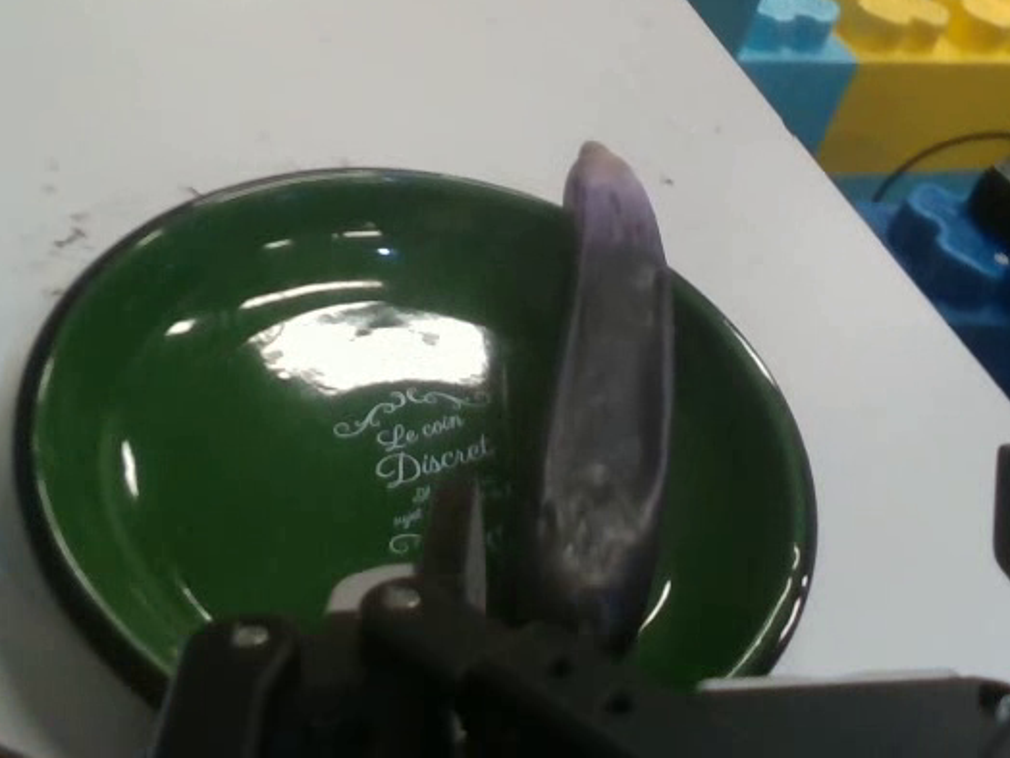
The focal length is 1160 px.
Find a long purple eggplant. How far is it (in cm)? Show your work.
Pixel: (590, 525)
Endpoints: (556, 390), (669, 405)
Size in pixels = √((669 - 556)² + (405 - 390)²) = 114 px
Actual size ≈ 3.3 cm
Distance from the camera = focal length × actual size / size in pixels = 1160 × 3.3 / 114 = 33.6 cm
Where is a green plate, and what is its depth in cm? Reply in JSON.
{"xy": [253, 390], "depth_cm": 36.0}
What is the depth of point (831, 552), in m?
0.373
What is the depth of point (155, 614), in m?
0.280
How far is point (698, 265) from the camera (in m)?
0.474
